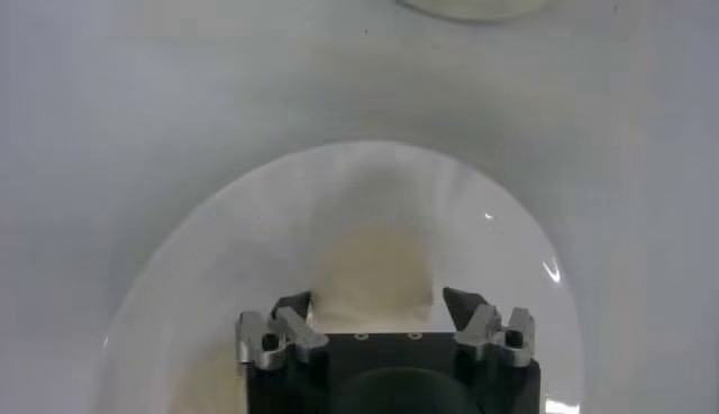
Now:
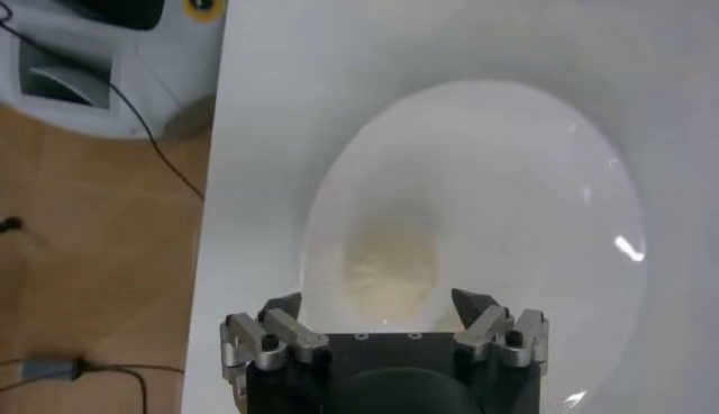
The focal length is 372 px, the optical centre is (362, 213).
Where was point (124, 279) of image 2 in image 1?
out of view
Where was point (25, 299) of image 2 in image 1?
out of view
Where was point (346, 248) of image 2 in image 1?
[176, 390]
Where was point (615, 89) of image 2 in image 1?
[530, 138]
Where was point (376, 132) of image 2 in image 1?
[209, 221]
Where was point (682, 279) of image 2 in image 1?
[623, 355]
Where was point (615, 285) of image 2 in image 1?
[550, 381]
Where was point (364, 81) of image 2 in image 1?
[197, 144]
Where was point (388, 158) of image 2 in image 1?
[232, 254]
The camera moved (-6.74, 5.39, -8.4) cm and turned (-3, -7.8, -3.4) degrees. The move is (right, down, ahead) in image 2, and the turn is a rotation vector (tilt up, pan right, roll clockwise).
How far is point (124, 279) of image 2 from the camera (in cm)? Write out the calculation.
Same point in image 1: out of view, so can't triangulate
Estimated depth ≈ 105.1 cm
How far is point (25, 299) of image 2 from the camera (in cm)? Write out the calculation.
Same point in image 1: out of view, so can't triangulate
Estimated depth ≈ 101.6 cm
